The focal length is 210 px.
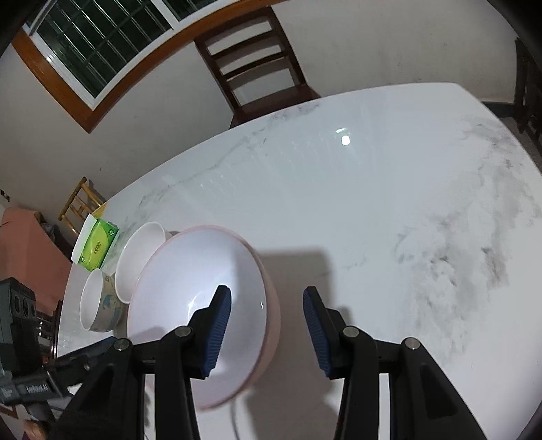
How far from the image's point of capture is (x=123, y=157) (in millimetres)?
1038

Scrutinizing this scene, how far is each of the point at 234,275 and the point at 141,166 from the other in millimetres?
1277

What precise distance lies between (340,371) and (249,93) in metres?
1.004

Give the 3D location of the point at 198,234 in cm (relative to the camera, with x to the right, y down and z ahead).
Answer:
(-6.5, 1.2, 18.2)

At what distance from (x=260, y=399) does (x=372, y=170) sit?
10.55 inches

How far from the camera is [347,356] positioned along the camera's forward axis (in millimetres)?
62

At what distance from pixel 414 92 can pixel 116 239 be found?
0.709 meters

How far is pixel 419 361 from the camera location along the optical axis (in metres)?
0.051

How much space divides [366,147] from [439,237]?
150 mm

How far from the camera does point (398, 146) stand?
0.757 feet

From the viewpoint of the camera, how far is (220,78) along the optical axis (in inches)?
29.26

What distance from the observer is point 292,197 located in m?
0.252

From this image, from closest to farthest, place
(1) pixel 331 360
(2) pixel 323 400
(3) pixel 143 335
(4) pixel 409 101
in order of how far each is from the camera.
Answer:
1. (1) pixel 331 360
2. (2) pixel 323 400
3. (3) pixel 143 335
4. (4) pixel 409 101

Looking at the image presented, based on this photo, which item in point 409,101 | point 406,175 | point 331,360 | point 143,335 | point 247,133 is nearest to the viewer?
point 331,360

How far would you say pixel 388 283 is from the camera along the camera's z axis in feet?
0.516

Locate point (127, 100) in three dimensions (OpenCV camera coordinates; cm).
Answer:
(-71.8, -62.4, 76.9)

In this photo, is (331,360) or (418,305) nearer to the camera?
(331,360)

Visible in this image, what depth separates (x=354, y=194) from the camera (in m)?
0.220

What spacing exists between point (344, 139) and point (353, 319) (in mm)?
233

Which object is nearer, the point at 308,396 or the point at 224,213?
the point at 308,396

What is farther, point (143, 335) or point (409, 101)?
point (409, 101)

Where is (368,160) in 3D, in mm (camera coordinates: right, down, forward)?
(121, -75, 238)

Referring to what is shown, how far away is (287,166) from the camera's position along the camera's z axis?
0.286 meters
